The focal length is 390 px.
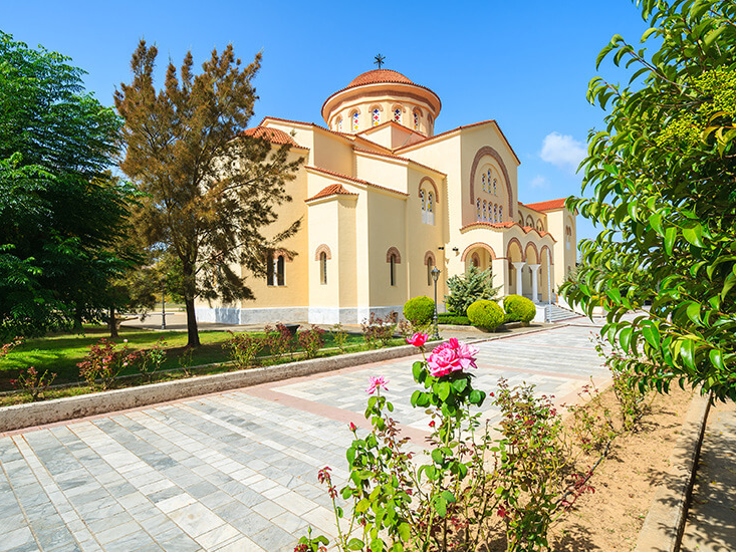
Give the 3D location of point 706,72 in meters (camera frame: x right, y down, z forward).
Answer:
(1.58, -0.95, 1.80)

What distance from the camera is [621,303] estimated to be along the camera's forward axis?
6.14 feet

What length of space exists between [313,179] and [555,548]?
71.1ft

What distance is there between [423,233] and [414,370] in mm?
22773

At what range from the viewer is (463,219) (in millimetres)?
25560

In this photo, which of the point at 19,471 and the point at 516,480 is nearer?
the point at 516,480

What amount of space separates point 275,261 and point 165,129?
10668mm

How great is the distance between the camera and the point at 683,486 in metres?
3.47

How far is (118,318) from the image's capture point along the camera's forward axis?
17523mm

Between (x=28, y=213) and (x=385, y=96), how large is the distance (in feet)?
86.3

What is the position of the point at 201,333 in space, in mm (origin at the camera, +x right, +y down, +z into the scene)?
(-7306, 2523, 17124)

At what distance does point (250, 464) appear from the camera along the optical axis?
15.3ft

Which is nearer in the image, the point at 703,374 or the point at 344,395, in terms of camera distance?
the point at 703,374

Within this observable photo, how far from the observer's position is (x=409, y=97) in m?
29.8

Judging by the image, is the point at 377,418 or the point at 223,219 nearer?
the point at 377,418

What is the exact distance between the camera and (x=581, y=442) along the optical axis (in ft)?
15.5

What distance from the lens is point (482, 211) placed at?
27.8 meters

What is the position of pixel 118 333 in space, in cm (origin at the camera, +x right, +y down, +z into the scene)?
(-1142, 264, 1795)

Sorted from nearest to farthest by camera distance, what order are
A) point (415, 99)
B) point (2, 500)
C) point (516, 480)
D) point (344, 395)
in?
1. point (516, 480)
2. point (2, 500)
3. point (344, 395)
4. point (415, 99)

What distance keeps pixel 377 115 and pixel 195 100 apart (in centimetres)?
2085

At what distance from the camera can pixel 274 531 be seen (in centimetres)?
332

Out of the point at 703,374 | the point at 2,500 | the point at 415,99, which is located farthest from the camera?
the point at 415,99

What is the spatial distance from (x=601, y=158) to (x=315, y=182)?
69.2ft
